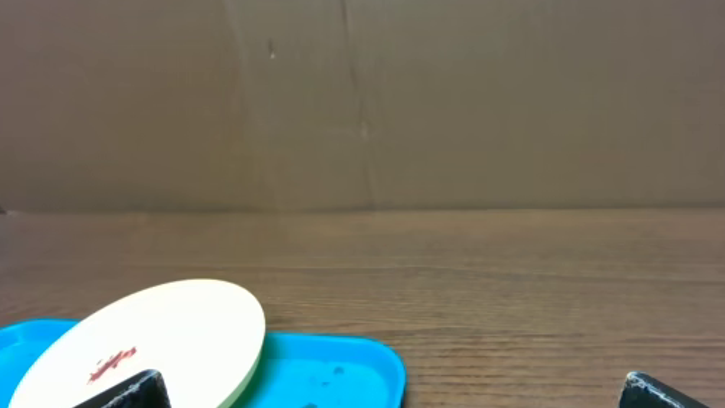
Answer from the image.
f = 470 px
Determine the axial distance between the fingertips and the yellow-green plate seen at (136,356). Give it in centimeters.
23.2cm
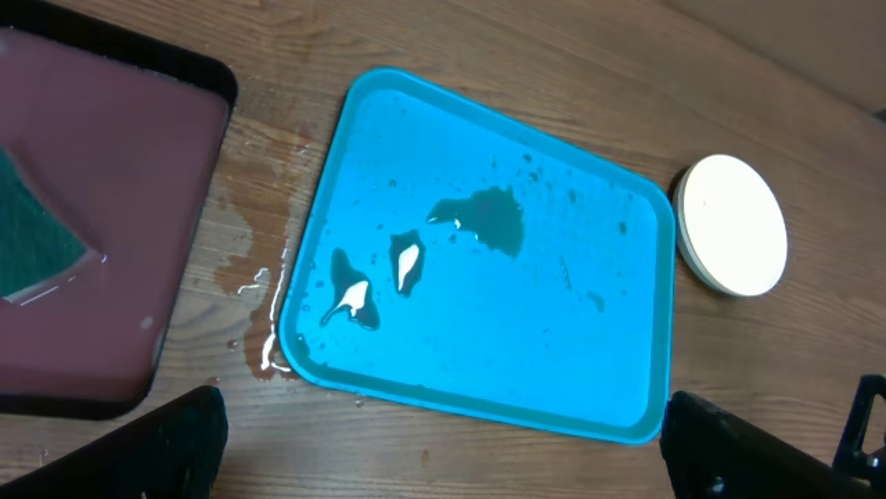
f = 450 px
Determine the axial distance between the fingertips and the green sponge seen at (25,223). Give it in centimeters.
19.5cm
